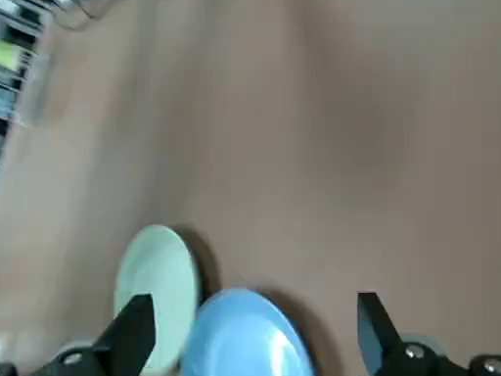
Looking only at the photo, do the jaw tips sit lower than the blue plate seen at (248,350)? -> No.
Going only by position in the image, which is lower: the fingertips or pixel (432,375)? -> Pixel (432,375).
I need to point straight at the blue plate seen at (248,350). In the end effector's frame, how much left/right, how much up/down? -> Left: 2.8 centimeters, down: 18.6 centimeters.
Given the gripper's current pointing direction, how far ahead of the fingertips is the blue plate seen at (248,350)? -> 25.4 centimeters.
